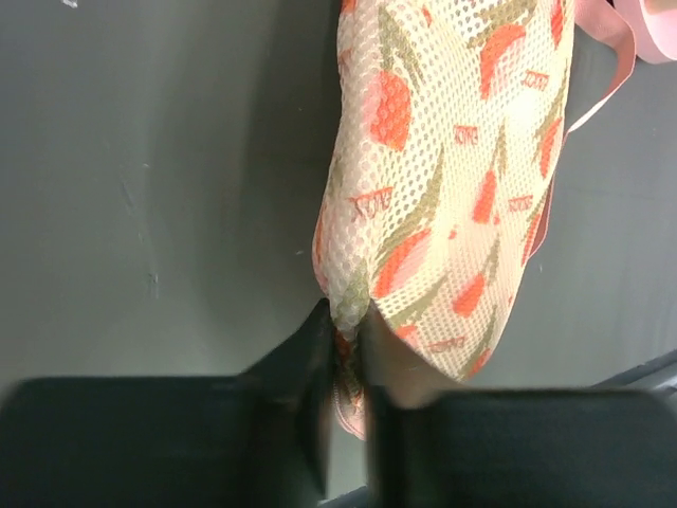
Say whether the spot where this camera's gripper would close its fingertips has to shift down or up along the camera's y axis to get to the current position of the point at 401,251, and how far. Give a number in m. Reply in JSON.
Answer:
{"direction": "up", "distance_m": 0.020}

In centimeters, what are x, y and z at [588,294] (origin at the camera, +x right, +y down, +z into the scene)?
(20.9, 3.4, 35.0)

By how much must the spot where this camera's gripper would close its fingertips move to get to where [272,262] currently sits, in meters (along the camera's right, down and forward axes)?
(-0.032, -0.016, 0.032)

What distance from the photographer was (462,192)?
0.16 m

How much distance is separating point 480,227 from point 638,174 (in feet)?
0.91

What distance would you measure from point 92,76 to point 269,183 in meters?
0.07

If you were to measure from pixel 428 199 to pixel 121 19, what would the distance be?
0.396 feet

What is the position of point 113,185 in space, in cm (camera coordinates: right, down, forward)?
(-8.0, -2.4, 14.2)

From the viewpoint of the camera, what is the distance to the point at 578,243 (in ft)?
1.07

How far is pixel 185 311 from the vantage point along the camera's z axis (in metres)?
0.17

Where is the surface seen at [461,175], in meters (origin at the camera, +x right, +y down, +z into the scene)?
(0.046, -0.031, 0.161)

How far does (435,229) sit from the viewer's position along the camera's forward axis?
0.16 meters

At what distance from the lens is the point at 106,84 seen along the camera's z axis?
136 mm

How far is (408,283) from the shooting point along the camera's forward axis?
0.16 metres

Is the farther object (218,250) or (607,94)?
(607,94)

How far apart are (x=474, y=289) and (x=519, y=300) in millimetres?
129

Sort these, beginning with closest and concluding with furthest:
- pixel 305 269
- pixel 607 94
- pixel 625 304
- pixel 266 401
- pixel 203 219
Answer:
pixel 266 401, pixel 203 219, pixel 305 269, pixel 607 94, pixel 625 304

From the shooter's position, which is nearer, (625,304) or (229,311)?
(229,311)

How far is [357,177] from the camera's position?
0.382ft

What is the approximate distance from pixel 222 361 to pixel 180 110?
4.04 inches

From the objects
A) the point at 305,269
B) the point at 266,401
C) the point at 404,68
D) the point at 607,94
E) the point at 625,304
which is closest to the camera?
the point at 266,401

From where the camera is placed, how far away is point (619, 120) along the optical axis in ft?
1.06

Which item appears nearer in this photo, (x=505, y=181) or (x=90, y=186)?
(x=90, y=186)

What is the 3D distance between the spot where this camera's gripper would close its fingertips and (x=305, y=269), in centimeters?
4.8

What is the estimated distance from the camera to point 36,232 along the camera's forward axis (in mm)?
133

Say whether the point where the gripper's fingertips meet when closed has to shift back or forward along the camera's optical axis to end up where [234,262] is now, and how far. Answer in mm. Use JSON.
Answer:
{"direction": "forward", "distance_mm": 23}

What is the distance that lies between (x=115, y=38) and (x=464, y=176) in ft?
0.43
